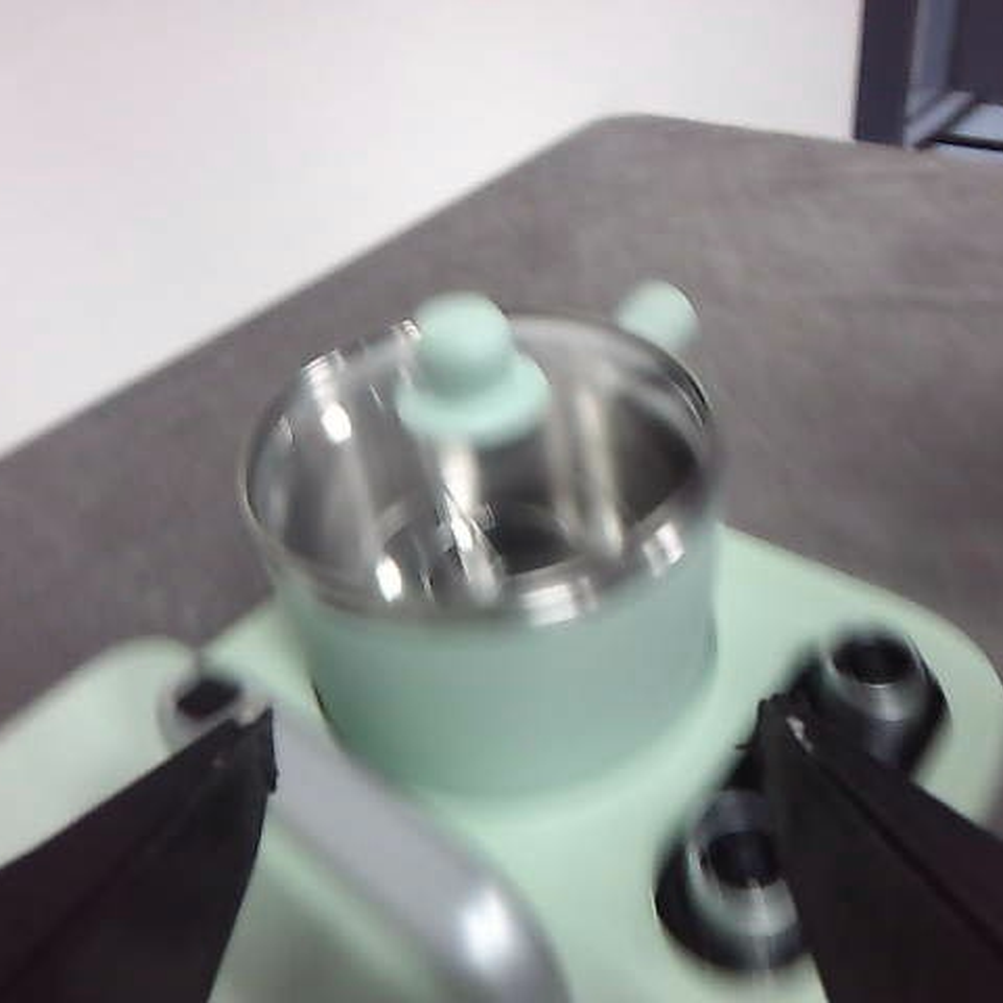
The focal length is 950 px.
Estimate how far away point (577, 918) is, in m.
0.280
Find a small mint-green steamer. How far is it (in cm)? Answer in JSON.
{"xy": [433, 617], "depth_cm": 26.3}
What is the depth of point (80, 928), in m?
0.078
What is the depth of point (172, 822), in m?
0.093
